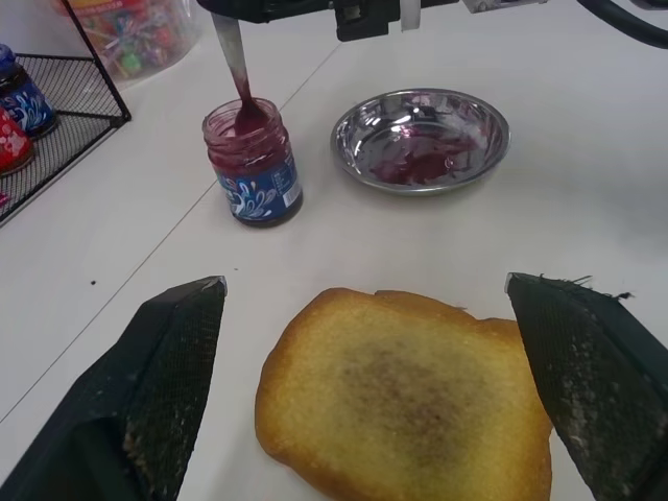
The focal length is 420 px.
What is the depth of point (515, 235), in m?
0.28
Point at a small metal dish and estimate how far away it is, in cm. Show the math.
Pixel: (420, 139)
Opposite edges: (331, 141), (508, 141)
Span in the image = 508 - 331 = 177 px
Physical span: about 13.8 cm
Depth = focal length * physical span / span in the image = 420 * 13.8 / 177 = 32.7 cm
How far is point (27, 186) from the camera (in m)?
0.39
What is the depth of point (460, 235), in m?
0.29
